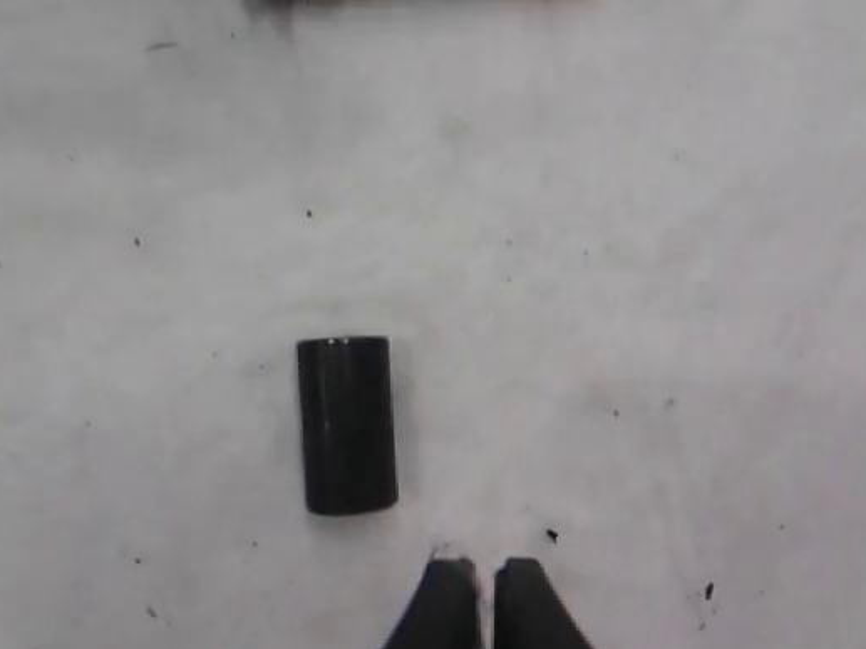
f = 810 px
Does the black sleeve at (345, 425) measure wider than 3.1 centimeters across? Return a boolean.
False
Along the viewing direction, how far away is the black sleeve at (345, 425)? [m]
0.157 meters.
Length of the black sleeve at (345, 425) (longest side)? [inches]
1.4 inches.
